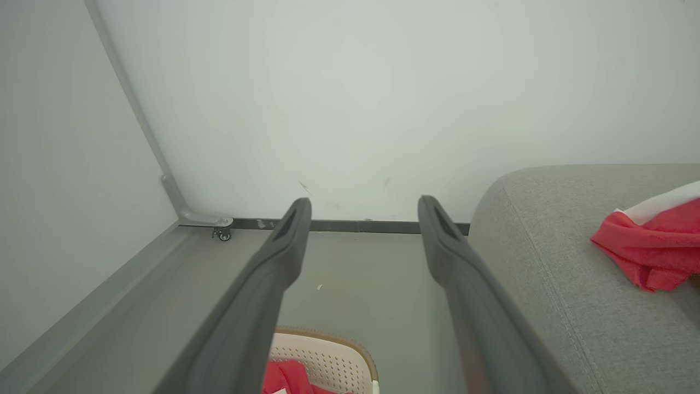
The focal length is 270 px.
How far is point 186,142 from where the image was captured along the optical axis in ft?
2.667

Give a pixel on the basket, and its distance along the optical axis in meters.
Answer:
(328,350), 0.446 meters

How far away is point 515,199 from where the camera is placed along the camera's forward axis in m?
0.394

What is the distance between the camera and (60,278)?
2.055ft

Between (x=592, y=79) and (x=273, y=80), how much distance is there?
0.707 m

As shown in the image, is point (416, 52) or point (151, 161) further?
point (151, 161)

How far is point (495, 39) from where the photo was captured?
21.08 inches

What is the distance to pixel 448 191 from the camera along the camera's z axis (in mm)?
734

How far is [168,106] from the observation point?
2.508ft

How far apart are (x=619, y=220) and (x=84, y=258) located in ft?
3.458

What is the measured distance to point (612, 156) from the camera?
0.601 metres

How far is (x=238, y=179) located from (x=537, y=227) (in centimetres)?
79.2

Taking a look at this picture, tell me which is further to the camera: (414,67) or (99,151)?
(99,151)

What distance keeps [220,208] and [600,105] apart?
3.497ft

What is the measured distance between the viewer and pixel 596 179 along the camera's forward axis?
1.211ft

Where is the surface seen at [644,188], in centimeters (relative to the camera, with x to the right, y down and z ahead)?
(37.4, -3.9, 32.5)

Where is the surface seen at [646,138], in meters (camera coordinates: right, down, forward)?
(0.658, -0.180, 0.565)

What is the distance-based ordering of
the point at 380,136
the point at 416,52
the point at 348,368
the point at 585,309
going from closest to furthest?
1. the point at 585,309
2. the point at 348,368
3. the point at 416,52
4. the point at 380,136
